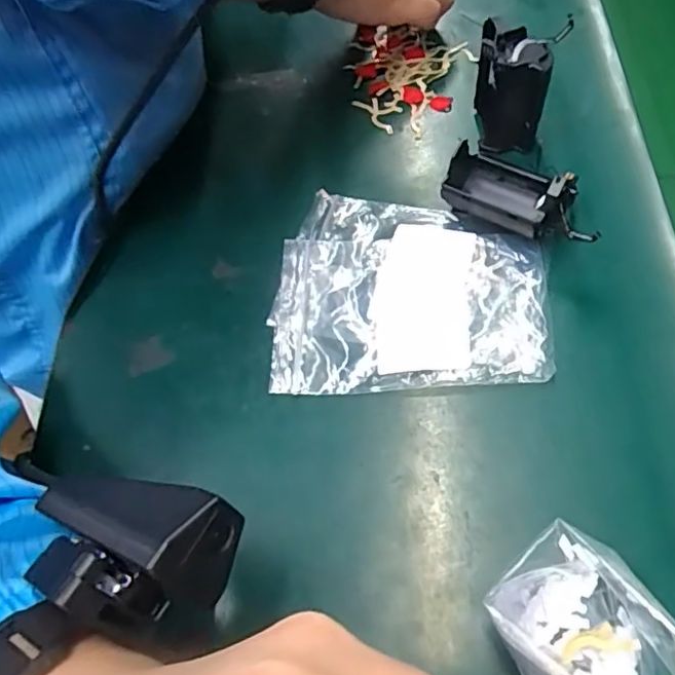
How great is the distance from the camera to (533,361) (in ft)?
1.00

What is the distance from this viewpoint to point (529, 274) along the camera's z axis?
0.33 m

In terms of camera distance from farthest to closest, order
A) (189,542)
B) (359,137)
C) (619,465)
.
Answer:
(359,137) > (619,465) > (189,542)

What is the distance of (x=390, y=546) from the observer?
11.08 inches

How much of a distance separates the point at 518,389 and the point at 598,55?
278mm

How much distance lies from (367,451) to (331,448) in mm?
18

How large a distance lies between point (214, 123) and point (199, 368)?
190 mm

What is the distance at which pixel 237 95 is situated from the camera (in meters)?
0.46

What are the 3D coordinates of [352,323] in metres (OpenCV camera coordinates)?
(0.010, -0.008, 0.337)

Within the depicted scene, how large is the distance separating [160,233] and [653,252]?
0.30 metres

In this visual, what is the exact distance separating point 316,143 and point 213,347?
170 millimetres

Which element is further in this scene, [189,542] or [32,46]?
[32,46]

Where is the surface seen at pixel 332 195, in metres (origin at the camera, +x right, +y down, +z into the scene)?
(-0.002, -0.091, 0.384)

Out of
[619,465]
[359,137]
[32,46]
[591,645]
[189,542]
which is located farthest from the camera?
[359,137]

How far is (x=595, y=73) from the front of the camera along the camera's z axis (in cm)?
40.7

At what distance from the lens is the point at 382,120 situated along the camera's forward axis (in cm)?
42.4

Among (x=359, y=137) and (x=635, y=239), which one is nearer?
(x=635, y=239)

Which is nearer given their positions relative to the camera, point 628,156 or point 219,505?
point 219,505

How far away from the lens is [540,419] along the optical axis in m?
0.29

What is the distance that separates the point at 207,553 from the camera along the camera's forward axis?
0.20 metres

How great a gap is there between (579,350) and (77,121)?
300mm

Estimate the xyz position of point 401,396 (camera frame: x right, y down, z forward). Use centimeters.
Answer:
(3.4, 3.0, 31.2)

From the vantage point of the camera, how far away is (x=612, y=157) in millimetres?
373
